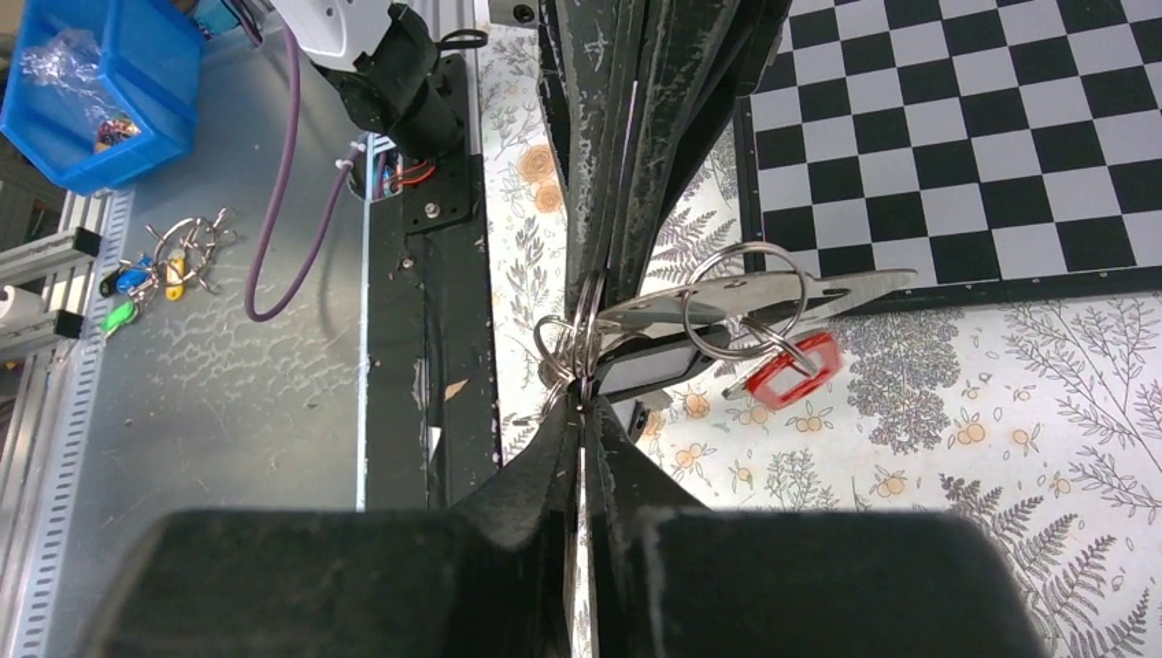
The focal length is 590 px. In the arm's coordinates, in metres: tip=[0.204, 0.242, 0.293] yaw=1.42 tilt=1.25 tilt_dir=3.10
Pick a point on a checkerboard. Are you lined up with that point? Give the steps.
Checkerboard: pixel (958, 117)
Spot straight below the gripper: (713, 502)
Error right in the picture ≈ 0.194 m
Error up in the picture ≈ 0.255 m
Picture right, in the arm's axes = (cos(yaw), sin(yaw)) = (cos(1.42), sin(1.42)) = (0.150, 0.989)
Picture up, in the arm's axes = (-sin(yaw), cos(yaw)) = (-0.989, 0.150)
Move = error right · picture right + error up · picture up = 0.194 · (0.150, 0.989) + 0.255 · (-0.989, 0.150) = (-0.223, 0.230) m
Goal = tip + move = (0.204, 0.242) + (-0.223, 0.230) = (-0.019, 0.472) m
Length of the move = √((-0.223)² + 0.230²) = 0.320 m
Lined up (within 0.02 m)? 0.320 ≥ 0.02, so no
